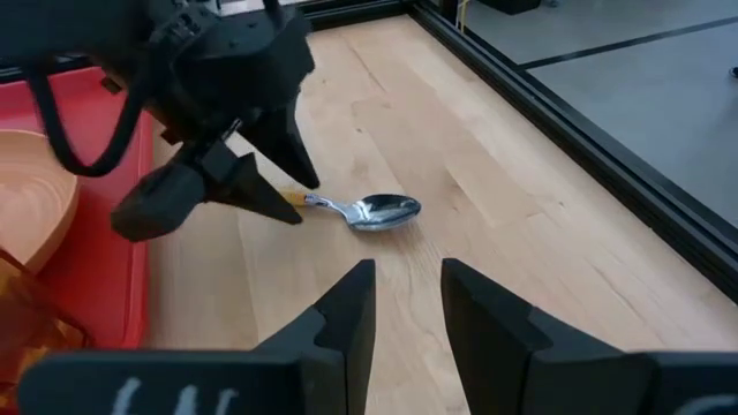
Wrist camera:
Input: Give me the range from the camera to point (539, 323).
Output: 0.066 m.
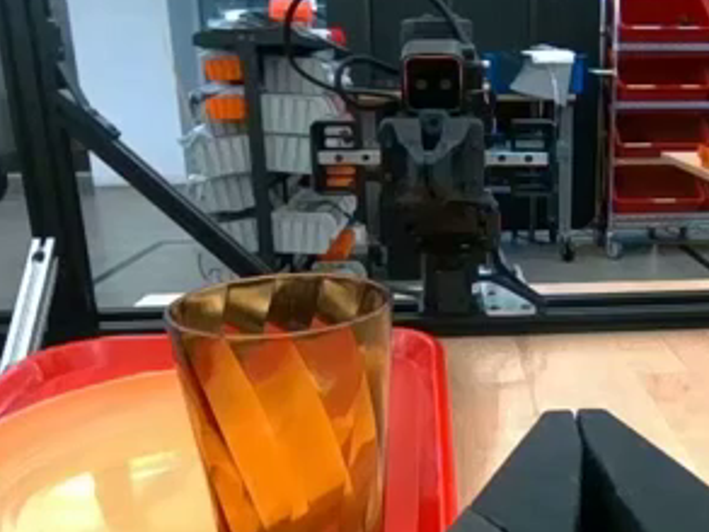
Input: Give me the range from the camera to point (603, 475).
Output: 0.079 m.
